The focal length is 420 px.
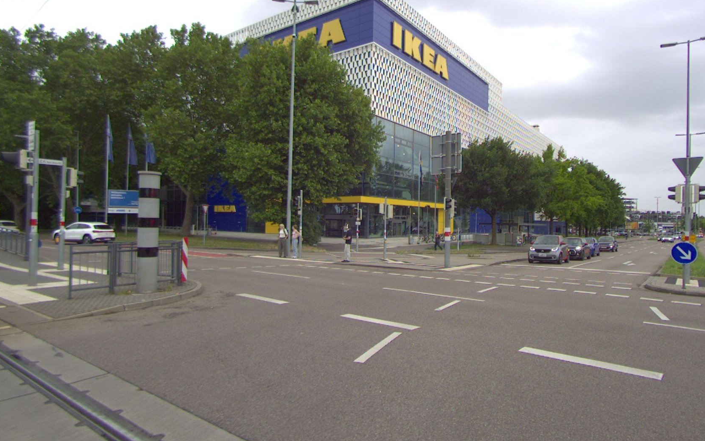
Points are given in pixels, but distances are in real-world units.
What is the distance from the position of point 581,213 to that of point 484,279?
6336cm

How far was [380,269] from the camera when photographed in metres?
15.4

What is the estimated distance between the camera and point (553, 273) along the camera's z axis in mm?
15110

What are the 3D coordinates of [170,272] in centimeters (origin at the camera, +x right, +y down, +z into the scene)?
(-420, 115, 983)

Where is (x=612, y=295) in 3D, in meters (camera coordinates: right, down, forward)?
(6.28, 1.75, 9.78)

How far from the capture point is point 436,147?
20491mm

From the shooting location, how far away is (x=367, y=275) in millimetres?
13519

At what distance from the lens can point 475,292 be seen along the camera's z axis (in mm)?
9988

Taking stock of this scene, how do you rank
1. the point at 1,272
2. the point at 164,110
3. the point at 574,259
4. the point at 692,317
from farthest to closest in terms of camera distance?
1. the point at 164,110
2. the point at 574,259
3. the point at 1,272
4. the point at 692,317

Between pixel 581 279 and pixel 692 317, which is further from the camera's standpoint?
pixel 581 279

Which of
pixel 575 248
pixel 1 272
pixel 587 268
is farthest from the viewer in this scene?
pixel 575 248

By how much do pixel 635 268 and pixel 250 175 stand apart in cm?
2592

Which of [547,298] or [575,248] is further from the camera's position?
[575,248]

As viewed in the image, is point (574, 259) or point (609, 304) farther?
point (574, 259)

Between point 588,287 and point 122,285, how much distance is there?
11.7 m

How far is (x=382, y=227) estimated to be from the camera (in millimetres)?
24461

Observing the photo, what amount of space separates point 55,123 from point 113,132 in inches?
527

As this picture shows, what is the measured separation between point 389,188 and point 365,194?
28.4m

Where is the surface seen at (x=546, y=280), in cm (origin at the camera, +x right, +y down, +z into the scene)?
(612, 181, 1284)

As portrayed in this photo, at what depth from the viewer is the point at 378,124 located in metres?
37.3

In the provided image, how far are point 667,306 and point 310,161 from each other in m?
25.4

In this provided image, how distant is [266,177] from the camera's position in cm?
3236

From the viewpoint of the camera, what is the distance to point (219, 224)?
71.6m
